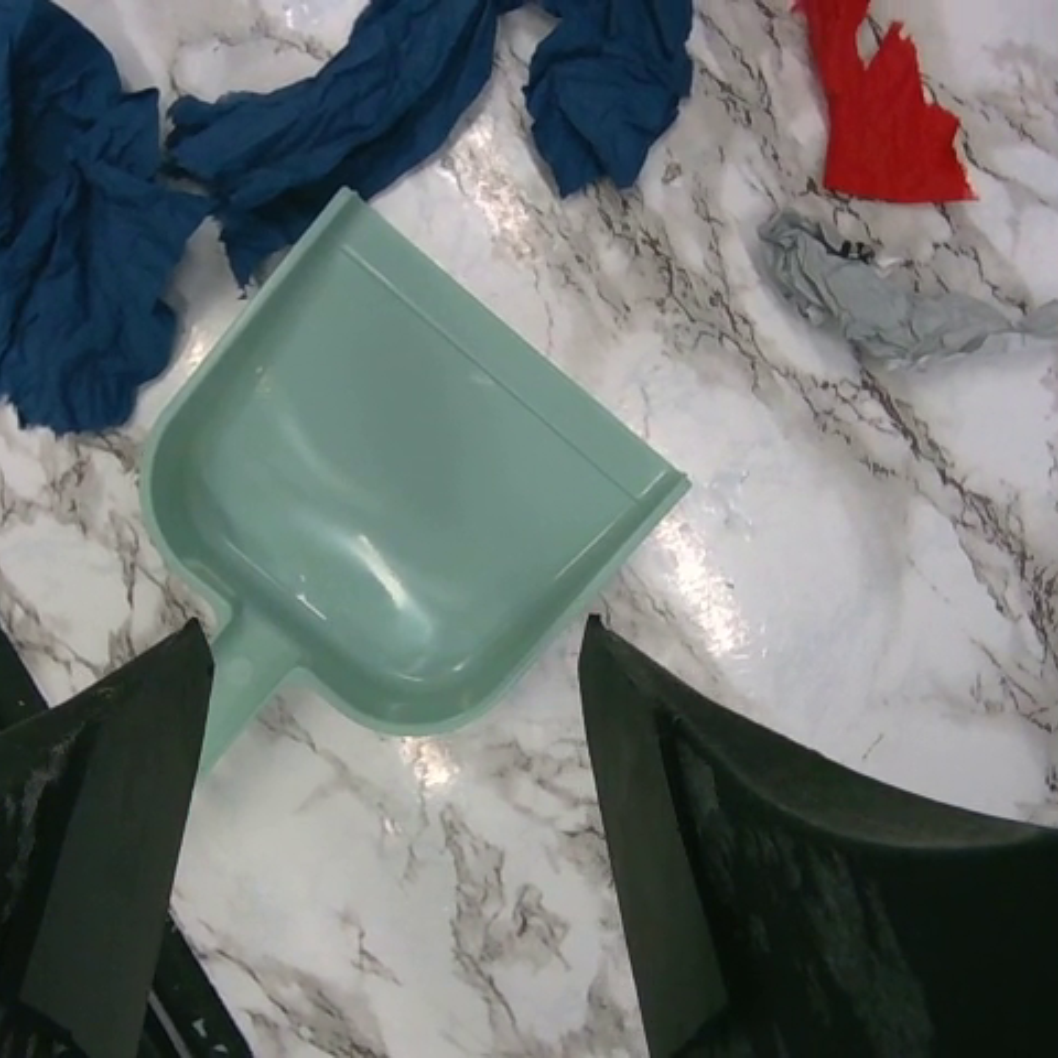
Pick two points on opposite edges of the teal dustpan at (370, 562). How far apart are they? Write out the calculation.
Actual size ~ 13.7 cm
Edges: (174, 395), (511, 682)
Size in the image = sqrt((511 - 174)**2 + (682 - 395)**2) = 443 px
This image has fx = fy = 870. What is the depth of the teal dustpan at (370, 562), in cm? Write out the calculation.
Distance = focal length * actual size / size in the image = 870 * 13.7 / 443 = 26.9 cm
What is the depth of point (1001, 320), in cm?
25.2
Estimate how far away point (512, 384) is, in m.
0.282
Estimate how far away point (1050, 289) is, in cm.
26.6
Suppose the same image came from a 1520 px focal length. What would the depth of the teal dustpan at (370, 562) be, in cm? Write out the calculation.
Distance = focal length * actual size / size in the image = 1520 * 13.7 / 443 = 47.0 cm
